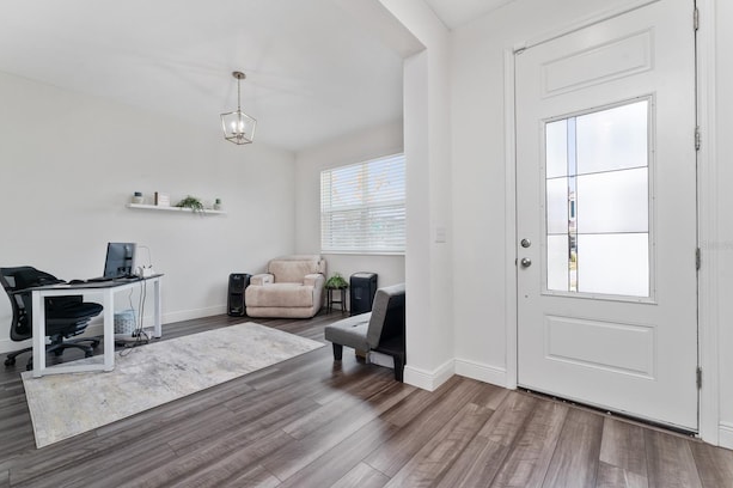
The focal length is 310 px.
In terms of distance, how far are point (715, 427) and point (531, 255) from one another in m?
1.24

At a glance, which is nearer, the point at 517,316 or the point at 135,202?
the point at 517,316

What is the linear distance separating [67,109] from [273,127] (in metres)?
2.41

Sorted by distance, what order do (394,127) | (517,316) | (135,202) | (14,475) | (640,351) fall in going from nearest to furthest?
1. (14,475)
2. (640,351)
3. (517,316)
4. (135,202)
5. (394,127)

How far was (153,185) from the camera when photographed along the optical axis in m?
4.24

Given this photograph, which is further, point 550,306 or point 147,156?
point 147,156

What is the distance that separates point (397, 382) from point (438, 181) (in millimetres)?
1601

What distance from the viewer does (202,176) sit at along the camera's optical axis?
4.73 m

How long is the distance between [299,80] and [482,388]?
11.5 feet

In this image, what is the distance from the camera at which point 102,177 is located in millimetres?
3803

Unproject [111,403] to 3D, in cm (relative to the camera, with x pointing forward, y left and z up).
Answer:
(210, 177, -111)

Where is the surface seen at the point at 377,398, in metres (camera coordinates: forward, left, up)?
(2.15, -0.07, -1.09)

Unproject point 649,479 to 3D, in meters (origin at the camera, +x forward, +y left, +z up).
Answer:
(1.41, -1.28, -1.06)

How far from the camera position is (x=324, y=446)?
1.64 meters

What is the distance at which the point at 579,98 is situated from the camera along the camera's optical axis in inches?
79.9

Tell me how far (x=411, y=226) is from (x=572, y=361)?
1404mm

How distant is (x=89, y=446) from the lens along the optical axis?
165 cm

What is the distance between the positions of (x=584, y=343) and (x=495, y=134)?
157cm

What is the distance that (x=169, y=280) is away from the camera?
4.36 metres

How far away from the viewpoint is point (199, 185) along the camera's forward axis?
4.70 metres

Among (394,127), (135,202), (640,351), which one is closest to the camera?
(640,351)

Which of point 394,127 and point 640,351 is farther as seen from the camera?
point 394,127

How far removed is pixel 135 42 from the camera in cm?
271
